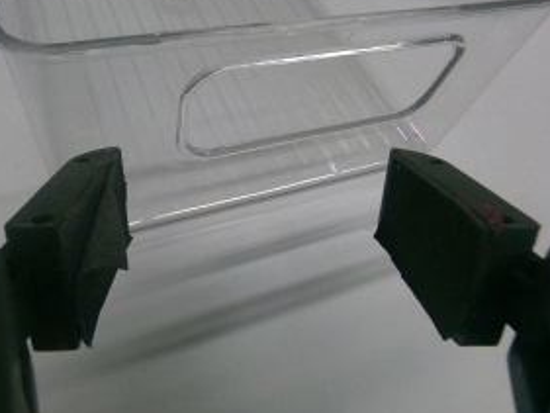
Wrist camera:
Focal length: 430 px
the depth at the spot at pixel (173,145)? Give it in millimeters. 115 mm
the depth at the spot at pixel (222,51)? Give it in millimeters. 90 mm
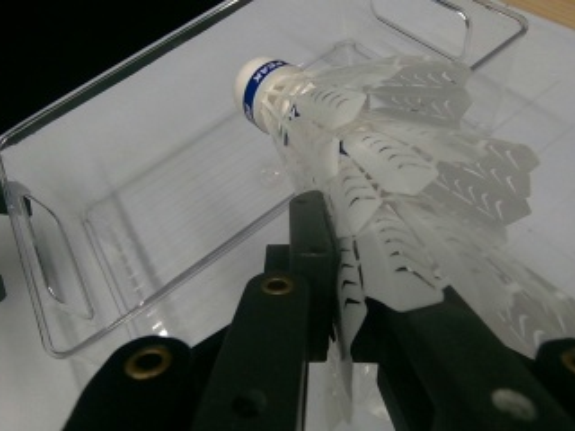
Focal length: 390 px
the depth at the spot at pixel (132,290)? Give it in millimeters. 246 mm
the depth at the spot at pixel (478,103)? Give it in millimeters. 261 mm
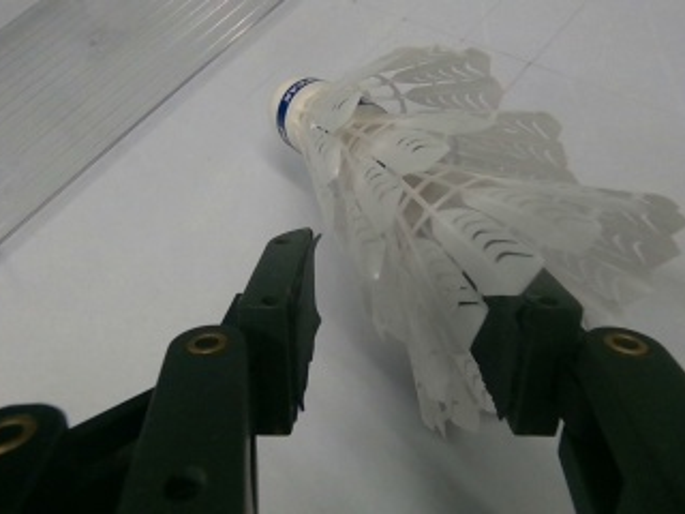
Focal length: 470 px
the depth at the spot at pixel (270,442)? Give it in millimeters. 129 mm
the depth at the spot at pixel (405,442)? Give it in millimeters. 120 mm
